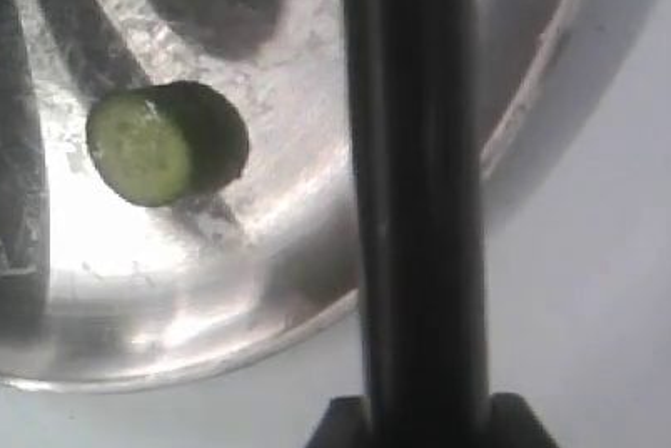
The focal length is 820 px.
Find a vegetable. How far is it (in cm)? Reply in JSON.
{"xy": [169, 142], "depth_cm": 16.5}
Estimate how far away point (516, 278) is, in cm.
17.3
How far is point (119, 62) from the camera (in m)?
0.181
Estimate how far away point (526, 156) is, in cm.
16.5
